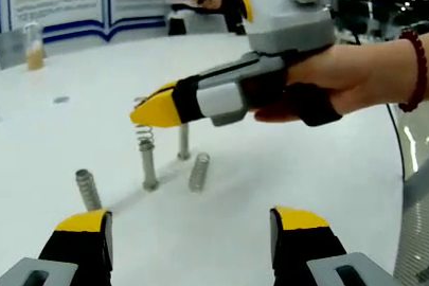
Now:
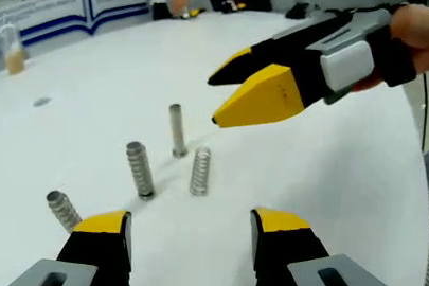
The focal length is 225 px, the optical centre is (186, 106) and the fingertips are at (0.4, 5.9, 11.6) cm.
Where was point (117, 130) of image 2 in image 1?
[128, 132]
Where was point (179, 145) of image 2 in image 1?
[184, 150]
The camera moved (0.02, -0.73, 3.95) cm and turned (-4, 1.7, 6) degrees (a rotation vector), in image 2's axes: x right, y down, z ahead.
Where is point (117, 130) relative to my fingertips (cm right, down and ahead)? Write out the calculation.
Same point in image 1: (128, 132)
Lens distortion: small
With the camera's turn undone = (128, 132) rotated by (4, -1.7, -6) degrees = (123, 123)
Parallax in y = 123 - 130 = -7 px, too small to triangulate
Depth ≈ 28.6 cm
Right of the camera ≈ -9.2 cm
Down from the camera ≈ 3.3 cm
From the fingertips = (right, down, depth) - fingertips = (-9.2, 3.3, 28.6) - (0.4, 5.9, 11.6) = (-9.6, -2.6, 17.0) cm
Would closing now pinch that exact spot? no
